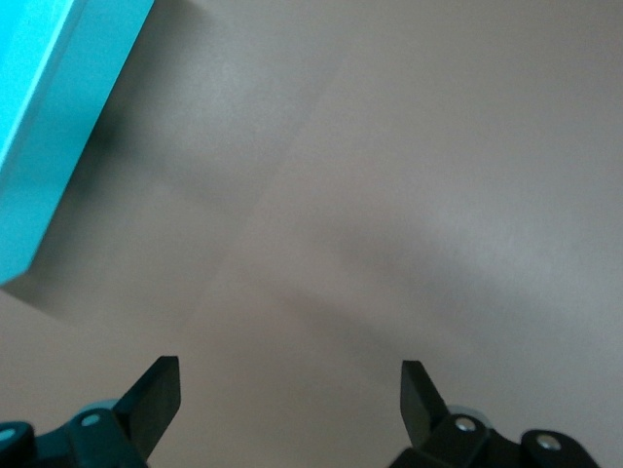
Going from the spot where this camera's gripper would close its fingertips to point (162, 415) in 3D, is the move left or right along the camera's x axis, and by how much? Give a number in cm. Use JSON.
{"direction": "left", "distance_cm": 4.4}

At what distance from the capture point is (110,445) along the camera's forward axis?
9.0 cm

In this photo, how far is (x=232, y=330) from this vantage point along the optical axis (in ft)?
1.266

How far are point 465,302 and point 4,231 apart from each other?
41.7cm

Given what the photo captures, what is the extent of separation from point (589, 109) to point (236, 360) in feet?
1.373

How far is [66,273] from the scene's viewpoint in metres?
0.372

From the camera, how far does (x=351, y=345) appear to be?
390mm

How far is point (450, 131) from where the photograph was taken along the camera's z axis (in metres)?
0.348

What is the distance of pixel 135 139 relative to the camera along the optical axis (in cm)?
34.8

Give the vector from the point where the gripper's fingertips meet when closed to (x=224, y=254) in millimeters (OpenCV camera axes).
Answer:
(-78, -46, 205)

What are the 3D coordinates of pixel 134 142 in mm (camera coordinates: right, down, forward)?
(-167, -88, 348)

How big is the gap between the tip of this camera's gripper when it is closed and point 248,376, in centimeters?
25.4

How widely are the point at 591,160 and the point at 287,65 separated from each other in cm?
29.8

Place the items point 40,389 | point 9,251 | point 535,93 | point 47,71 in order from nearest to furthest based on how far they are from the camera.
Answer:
point 47,71
point 9,251
point 535,93
point 40,389

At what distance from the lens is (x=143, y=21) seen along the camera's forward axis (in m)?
0.325

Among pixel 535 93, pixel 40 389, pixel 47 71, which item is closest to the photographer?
pixel 47 71

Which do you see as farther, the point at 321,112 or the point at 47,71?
the point at 321,112

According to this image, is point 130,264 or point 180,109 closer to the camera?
point 180,109

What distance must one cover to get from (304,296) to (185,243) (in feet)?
0.420

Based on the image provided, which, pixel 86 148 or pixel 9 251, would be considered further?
pixel 86 148

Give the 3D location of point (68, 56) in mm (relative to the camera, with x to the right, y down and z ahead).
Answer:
(-172, -127, 261)

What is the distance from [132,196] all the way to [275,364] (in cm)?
22.0

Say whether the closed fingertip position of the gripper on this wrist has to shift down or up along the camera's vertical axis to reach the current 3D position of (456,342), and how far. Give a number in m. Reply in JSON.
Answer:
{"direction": "down", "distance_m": 0.046}

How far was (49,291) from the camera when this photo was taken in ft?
1.234

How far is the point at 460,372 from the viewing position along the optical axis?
0.398m

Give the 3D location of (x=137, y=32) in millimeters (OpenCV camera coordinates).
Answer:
(-154, -179, 325)

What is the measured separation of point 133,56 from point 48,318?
0.893 ft
